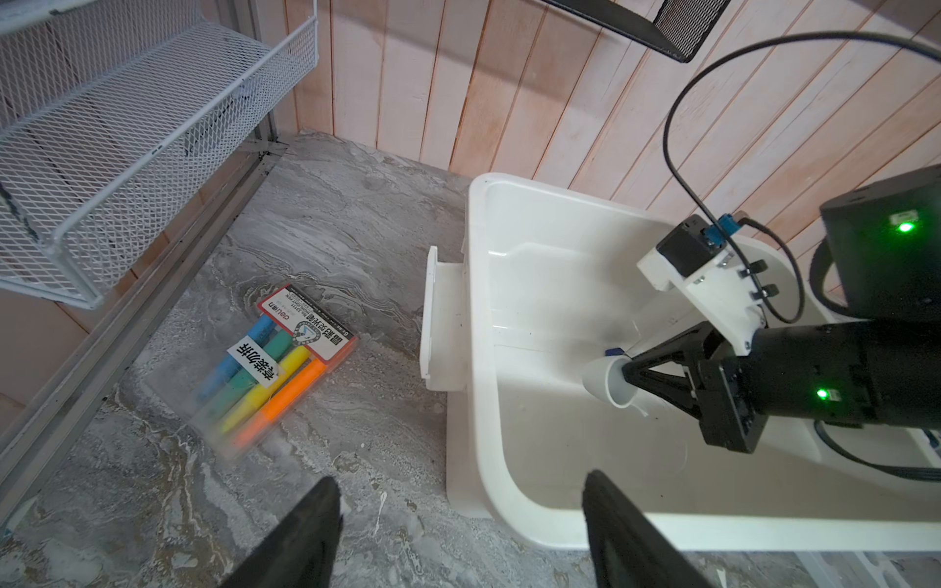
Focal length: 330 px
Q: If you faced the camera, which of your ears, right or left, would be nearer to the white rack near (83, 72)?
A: Right
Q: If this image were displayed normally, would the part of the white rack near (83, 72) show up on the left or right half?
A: Left
